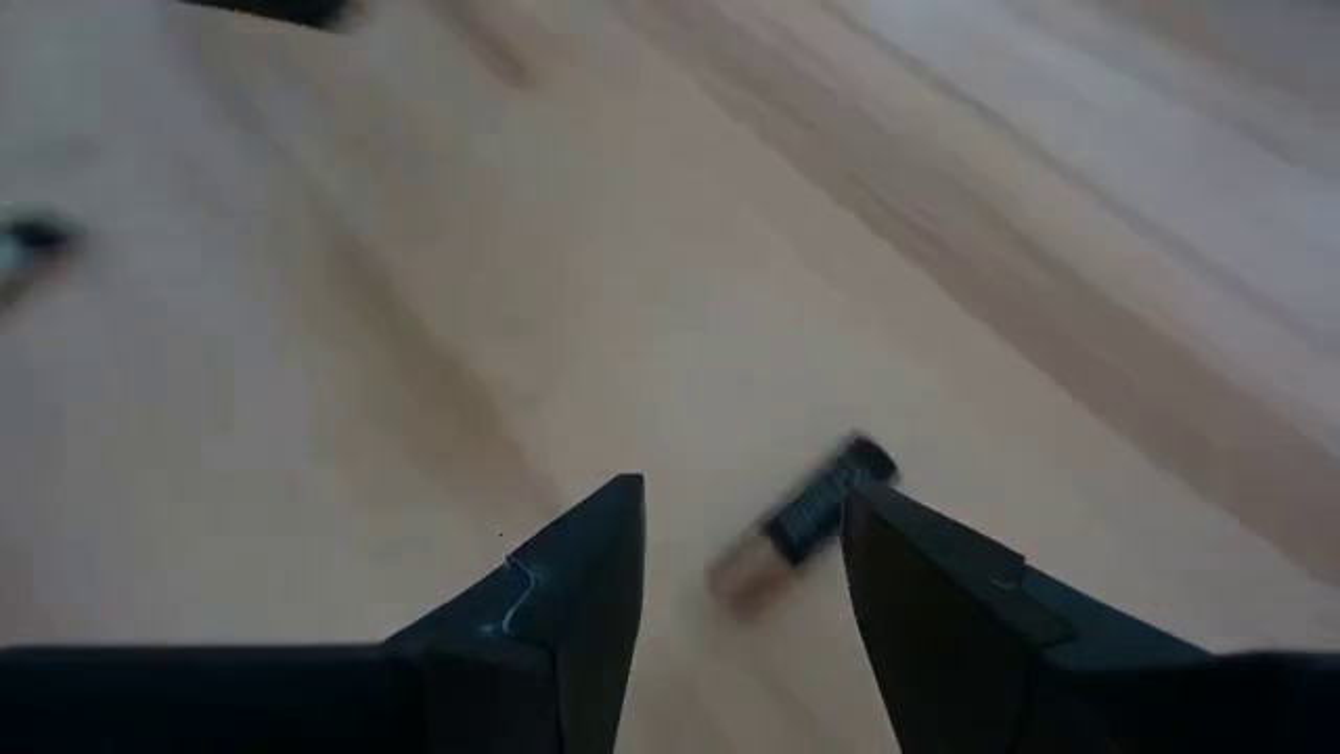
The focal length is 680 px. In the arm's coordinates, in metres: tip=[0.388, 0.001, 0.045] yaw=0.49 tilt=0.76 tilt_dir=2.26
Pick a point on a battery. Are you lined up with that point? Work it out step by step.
Battery: pixel (796, 533)
Spot straight below the gripper: (764, 547)
Error right in the picture ~ 0.007 m
Error up in the picture ~ 0.003 m
Picture right, in the arm's axes = (cos(yaw), sin(yaw)) = (cos(0.49), sin(0.49)) = (0.882, 0.471)
Picture up, in the arm's axes = (-sin(yaw), cos(yaw)) = (-0.471, 0.882)
Move = error right * picture right + error up * picture up = 0.007 * (0.882, 0.471) + 0.003 * (-0.471, 0.882) = (0.005, 0.006) m
Target = tip + move = (0.388, 0.001) + (0.005, 0.006) = (0.393, 0.007) m
Length of the move = sqrt(0.005**2 + 0.006**2) = 0.008 m
Lined up (within 0.02 m)? 0.008 < 0.02, so yes
